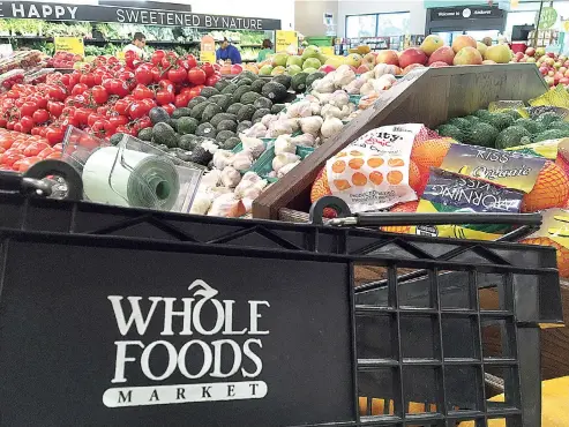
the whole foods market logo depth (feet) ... 3
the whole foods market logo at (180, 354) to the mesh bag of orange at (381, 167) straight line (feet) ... 3
